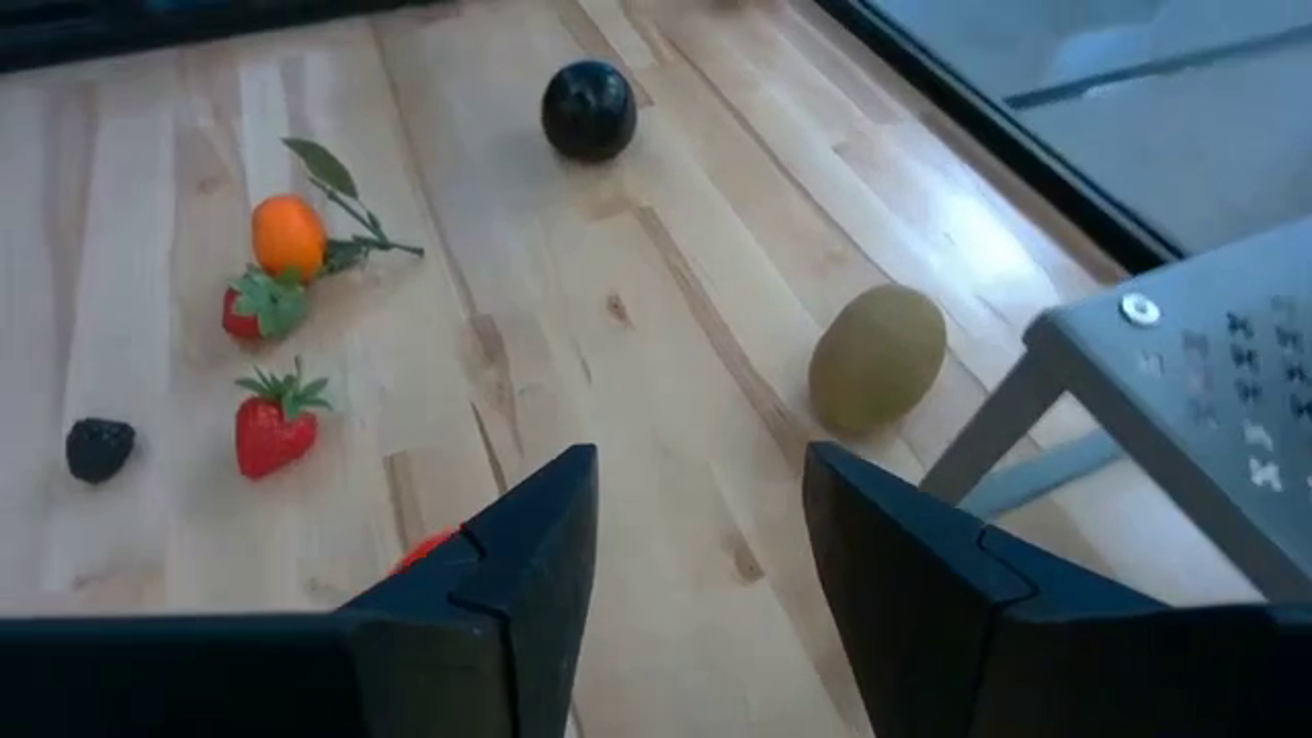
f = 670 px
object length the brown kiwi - 69 millimetres.
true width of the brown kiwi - 48 millimetres.
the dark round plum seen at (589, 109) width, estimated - 56 millimetres.
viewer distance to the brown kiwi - 279 millimetres.
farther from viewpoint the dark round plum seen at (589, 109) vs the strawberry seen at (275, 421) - The dark round plum.
